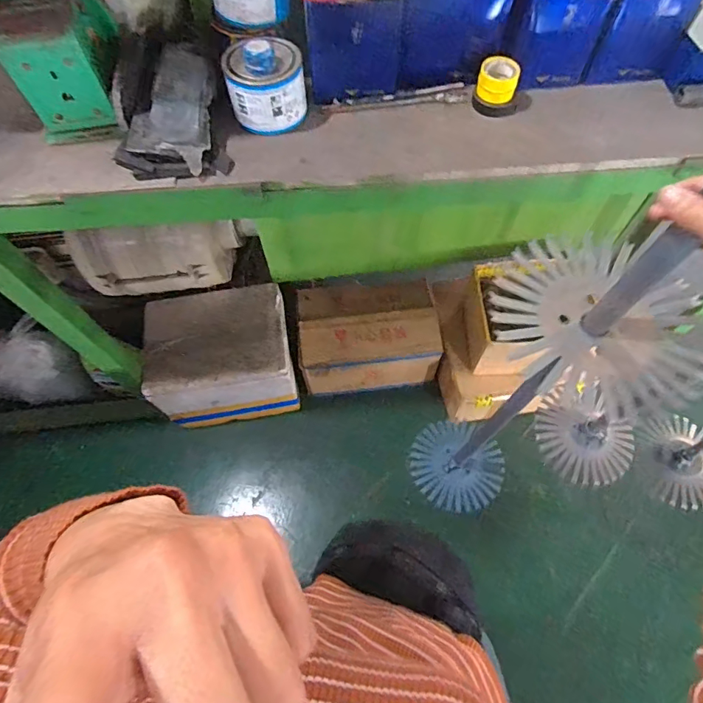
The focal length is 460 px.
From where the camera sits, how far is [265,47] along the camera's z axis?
1.949ft

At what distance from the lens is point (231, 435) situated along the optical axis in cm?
156.4

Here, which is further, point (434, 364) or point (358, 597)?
point (434, 364)

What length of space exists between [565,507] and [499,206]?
3.017 feet

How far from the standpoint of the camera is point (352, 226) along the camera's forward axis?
4.300 feet

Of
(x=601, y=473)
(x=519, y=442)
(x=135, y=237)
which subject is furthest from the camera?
(x=519, y=442)

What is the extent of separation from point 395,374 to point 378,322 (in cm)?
18.3

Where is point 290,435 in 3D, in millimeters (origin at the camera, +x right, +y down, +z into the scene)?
(-201, 277, 1549)

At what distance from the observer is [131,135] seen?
0.64 meters

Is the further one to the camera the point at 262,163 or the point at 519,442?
the point at 519,442

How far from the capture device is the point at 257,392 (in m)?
1.40

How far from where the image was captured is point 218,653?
0.11 meters

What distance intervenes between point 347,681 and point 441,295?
4.018 ft

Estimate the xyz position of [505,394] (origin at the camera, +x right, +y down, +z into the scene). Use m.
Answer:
(0.441, 0.121, 1.310)

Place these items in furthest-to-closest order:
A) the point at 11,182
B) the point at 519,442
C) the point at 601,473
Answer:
the point at 519,442 → the point at 601,473 → the point at 11,182

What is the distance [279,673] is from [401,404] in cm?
137.7

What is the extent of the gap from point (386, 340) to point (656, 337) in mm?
955

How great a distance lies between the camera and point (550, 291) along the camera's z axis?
46.3 centimetres

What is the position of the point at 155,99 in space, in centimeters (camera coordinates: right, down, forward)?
(-26.6, -34.3, 62.6)

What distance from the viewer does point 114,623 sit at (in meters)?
0.11

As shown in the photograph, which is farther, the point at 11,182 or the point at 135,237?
the point at 135,237

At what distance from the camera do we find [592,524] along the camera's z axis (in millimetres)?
1368

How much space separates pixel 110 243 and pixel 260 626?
1253 mm
